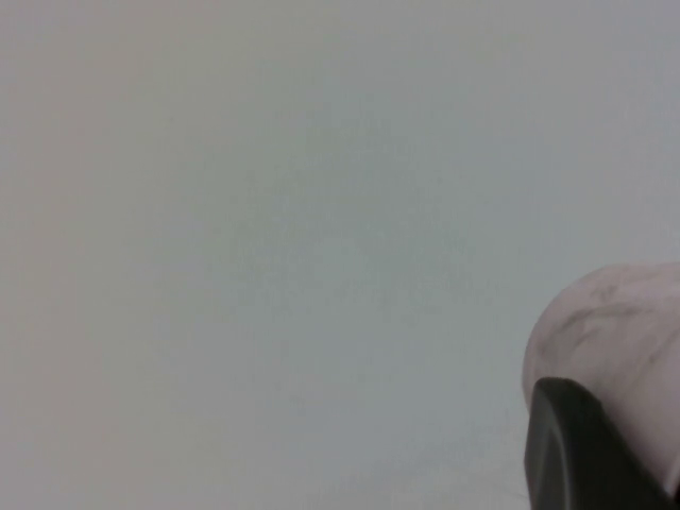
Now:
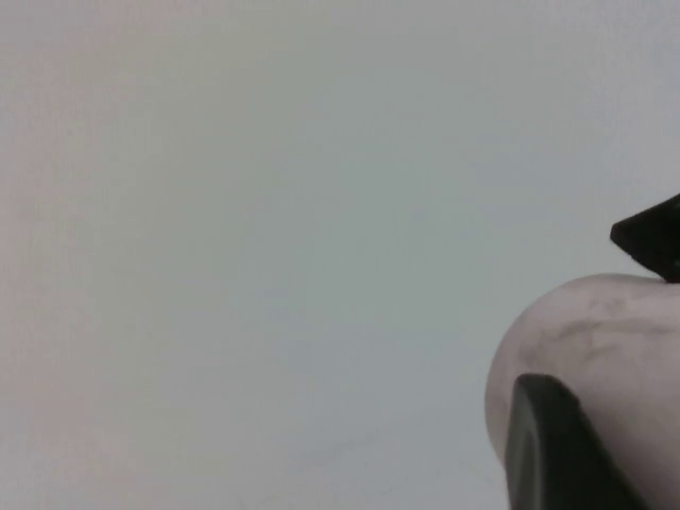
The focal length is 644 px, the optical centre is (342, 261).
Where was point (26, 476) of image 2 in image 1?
out of view
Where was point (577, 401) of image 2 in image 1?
on the gripper
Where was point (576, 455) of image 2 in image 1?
on the gripper
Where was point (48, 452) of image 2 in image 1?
out of view
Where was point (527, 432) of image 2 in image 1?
on the gripper
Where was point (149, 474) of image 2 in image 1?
out of view
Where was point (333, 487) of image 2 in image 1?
out of view
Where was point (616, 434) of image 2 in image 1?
on the gripper
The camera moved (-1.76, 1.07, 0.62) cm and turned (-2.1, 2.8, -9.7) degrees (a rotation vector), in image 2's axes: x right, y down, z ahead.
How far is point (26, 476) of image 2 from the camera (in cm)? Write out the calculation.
Match in image 1: out of view, so can't triangulate
Depth: about 32.8 cm
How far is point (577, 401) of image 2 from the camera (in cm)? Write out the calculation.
Match in image 1: it moves with the camera, so can't triangulate
Depth: about 10.3 cm
